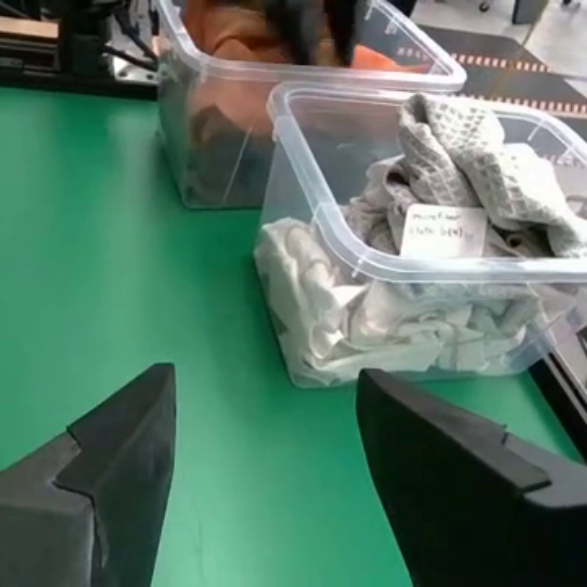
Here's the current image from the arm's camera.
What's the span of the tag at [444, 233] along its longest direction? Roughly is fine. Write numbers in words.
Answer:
Four centimetres.
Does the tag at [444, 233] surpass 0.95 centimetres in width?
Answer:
Yes.
